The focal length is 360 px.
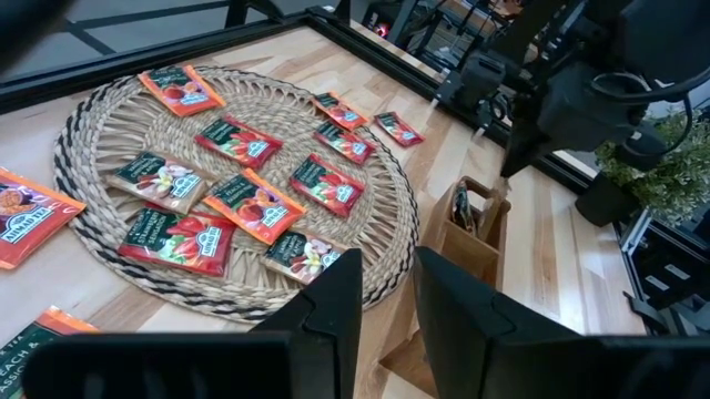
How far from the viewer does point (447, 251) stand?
39.8 centimetres

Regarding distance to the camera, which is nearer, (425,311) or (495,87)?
(425,311)

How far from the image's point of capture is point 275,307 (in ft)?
0.935

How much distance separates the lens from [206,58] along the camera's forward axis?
49.9 cm

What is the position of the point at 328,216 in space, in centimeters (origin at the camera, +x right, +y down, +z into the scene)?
(-3.0, 1.4, 37.7)

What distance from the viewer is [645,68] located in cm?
21.9

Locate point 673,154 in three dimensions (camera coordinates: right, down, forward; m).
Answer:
(0.456, -0.070, 0.513)

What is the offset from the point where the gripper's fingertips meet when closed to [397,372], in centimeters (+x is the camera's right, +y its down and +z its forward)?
(2.3, 12.0, 18.4)

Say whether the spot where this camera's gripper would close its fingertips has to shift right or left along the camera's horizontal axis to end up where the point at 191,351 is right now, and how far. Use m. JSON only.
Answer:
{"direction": "left", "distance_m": 0.026}

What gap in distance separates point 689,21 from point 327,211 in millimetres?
302

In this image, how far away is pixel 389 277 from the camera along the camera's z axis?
0.358 metres

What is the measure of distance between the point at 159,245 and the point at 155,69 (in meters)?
0.271

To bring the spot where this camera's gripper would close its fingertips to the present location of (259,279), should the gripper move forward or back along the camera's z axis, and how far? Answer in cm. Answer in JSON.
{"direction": "forward", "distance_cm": 18.5}

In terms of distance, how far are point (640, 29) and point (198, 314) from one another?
1.110ft

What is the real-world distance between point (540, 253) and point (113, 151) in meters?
0.529

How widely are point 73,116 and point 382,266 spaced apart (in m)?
0.323

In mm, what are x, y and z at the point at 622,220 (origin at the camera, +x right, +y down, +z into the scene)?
(488, 31, 655)

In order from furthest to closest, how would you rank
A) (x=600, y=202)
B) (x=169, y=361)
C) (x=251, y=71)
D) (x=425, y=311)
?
(x=600, y=202) > (x=251, y=71) > (x=425, y=311) > (x=169, y=361)

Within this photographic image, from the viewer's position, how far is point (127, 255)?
0.851ft

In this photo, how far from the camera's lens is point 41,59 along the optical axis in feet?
5.141

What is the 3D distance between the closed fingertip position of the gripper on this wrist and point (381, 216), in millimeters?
305

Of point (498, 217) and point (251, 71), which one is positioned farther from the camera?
point (251, 71)

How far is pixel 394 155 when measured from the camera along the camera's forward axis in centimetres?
52.6

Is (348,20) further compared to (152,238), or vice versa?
(348,20)

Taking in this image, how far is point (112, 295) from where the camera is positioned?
0.801ft

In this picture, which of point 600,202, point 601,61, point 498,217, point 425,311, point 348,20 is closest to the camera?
point 425,311

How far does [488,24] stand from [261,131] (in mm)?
1802
